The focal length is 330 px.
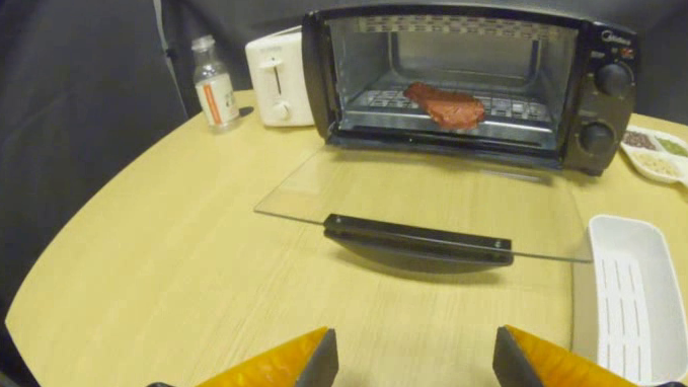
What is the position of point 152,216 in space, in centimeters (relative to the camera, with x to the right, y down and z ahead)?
(-24.8, 2.8, 36.1)

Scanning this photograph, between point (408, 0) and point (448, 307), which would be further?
point (408, 0)

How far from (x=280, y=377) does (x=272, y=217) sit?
0.754 ft

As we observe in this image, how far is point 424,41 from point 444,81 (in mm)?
89

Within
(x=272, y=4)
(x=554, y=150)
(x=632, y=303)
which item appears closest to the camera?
(x=632, y=303)

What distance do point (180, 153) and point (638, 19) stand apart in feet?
3.084

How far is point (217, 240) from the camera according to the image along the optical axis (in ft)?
0.990

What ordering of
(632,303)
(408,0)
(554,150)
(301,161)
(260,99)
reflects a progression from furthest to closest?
(408,0) > (260,99) > (301,161) > (554,150) > (632,303)

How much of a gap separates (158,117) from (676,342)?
0.979m

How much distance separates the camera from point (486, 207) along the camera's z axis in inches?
11.16

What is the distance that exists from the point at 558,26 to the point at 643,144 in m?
0.273

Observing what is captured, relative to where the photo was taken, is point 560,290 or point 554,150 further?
point 554,150

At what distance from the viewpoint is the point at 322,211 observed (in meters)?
0.315

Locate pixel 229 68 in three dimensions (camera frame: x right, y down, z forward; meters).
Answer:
(-0.313, -0.363, 0.747)

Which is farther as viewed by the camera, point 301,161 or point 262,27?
point 262,27

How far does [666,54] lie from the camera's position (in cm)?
36.8

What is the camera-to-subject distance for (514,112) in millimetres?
345

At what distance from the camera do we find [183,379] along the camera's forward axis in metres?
0.173

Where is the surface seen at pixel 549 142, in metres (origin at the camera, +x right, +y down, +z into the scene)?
(0.218, -0.068, 0.299)

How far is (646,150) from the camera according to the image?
11.73 inches

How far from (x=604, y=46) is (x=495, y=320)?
284 mm

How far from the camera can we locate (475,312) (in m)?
0.192

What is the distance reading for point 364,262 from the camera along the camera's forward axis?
251 mm
